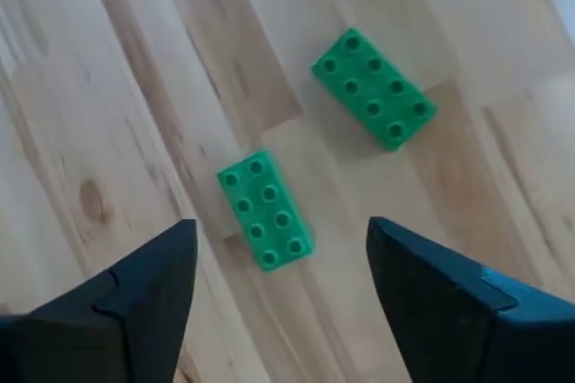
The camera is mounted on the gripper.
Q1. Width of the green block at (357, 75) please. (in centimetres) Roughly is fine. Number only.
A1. 3

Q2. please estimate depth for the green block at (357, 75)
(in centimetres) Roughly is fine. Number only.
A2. 21

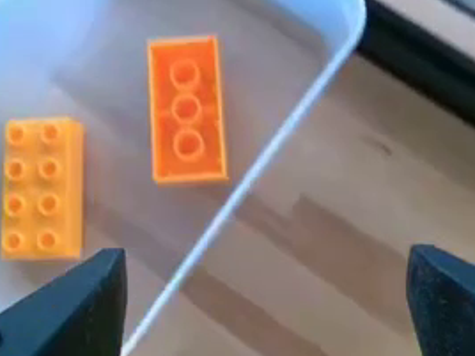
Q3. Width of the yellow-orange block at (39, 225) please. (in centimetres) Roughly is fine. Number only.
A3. 3

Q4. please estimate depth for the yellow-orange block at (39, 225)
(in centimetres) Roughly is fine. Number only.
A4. 26

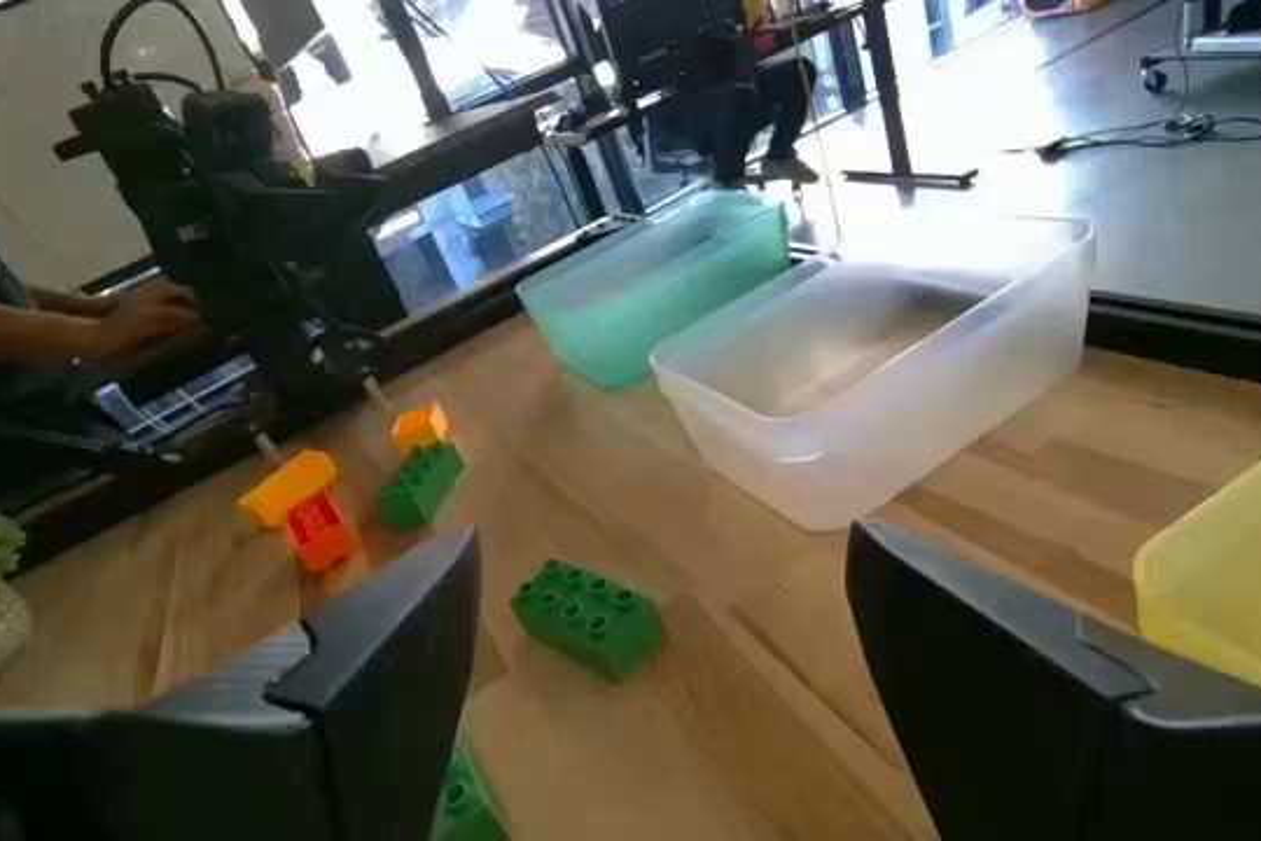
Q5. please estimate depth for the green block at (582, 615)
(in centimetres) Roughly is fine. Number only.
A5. 31

